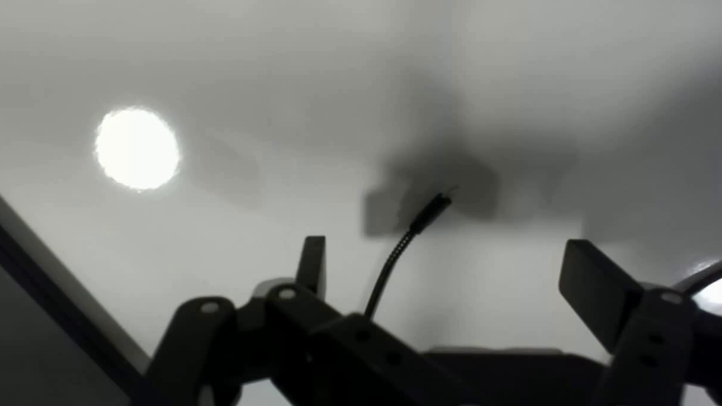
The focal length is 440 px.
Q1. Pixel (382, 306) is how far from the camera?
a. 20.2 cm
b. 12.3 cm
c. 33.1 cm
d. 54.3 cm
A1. a

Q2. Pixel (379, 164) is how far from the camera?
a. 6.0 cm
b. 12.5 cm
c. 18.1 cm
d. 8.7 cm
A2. c

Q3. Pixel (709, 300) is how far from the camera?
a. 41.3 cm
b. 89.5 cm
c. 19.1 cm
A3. c

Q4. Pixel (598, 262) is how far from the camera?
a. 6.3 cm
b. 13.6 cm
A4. b

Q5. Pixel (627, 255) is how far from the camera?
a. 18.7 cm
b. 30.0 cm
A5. a

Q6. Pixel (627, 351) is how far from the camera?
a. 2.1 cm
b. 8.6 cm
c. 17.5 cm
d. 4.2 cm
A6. b

